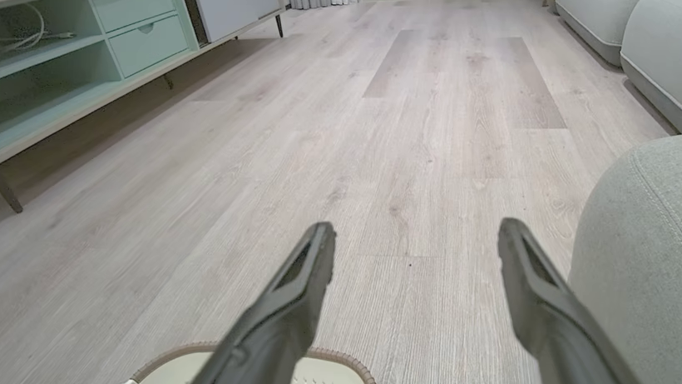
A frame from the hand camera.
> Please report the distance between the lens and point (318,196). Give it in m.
Roughly 1.12 meters.
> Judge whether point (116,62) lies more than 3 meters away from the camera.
Nope.
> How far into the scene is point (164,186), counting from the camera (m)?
Roughly 1.29 meters.
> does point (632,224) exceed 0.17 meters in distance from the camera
Yep.
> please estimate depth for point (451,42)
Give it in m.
Roughly 2.27 meters.
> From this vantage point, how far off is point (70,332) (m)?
Roughly 0.86 meters.
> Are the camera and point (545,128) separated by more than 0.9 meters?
Yep.
